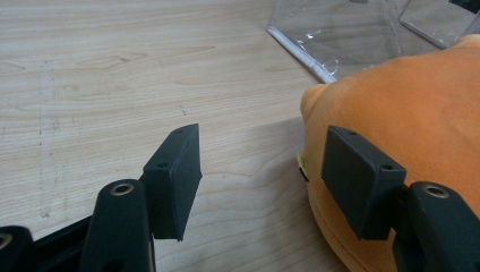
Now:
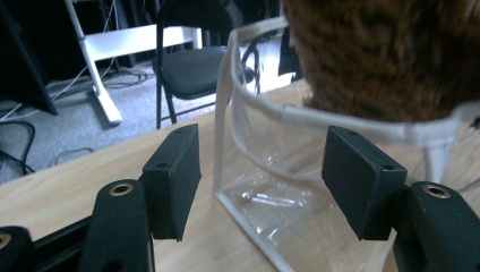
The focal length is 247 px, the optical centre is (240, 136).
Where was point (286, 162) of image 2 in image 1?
[345, 28]
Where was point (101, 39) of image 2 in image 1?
out of view
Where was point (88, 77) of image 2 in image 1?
out of view
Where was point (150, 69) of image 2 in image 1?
out of view
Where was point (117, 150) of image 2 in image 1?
out of view
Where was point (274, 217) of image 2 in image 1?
[329, 58]
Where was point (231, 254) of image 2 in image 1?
[282, 71]
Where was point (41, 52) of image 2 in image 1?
out of view
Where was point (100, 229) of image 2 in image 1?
on the gripper
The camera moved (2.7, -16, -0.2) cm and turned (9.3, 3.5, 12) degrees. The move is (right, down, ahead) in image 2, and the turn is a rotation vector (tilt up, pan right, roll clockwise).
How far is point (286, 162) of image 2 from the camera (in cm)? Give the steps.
In image 1: (345, 28)
Lens distortion: small
Corrected for the turn = (345, 28) rotated by (-9.3, -3.5, -12) degrees = (304, 58)
Parallax in y = 58 - 162 = -104 px
Pixels from centre = 58 - 136 = -78 px
Depth = (focal length * move down - pixels from centre * move ahead) / parallax = (247 * (-16) - (-78) * (-0.2)) / (-104) = (-3952 - 15.6) / (-104) = -3967.6 / (-104) = 38.1 cm
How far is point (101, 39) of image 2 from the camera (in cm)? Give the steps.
In image 1: out of view, so can't triangulate
Depth by eye: about 145.0 cm
